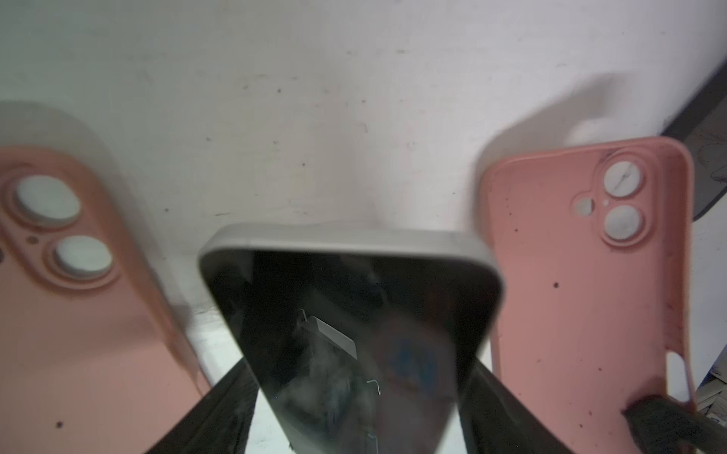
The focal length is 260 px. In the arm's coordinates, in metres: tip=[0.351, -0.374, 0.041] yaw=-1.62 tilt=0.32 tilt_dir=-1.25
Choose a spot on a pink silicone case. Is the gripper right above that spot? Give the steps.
Pink silicone case: at (592, 322)
Going straight down, the gripper lands at: (343, 320)
Error right in the image ≈ 0.114 m
Error up in the image ≈ -0.002 m
Image right, in the arm's axes = (cos(yaw), sin(yaw)) = (cos(-1.62), sin(-1.62)) = (-0.049, -0.999)
Image up, in the arm's axes = (-sin(yaw), cos(yaw)) = (0.999, -0.049)
Move = error right × image right + error up × image up = 0.114 × (-0.049, -0.999) + (-0.002) × (0.999, -0.049) = (-0.008, -0.114) m
Goal = tip + move = (0.351, -0.374) + (-0.008, -0.114) = (0.343, -0.488) m
Length of the move = √((-0.008)² + (-0.114)²) = 0.114 m
Lined up (within 0.02 m)? 0.114 ≥ 0.02, so no
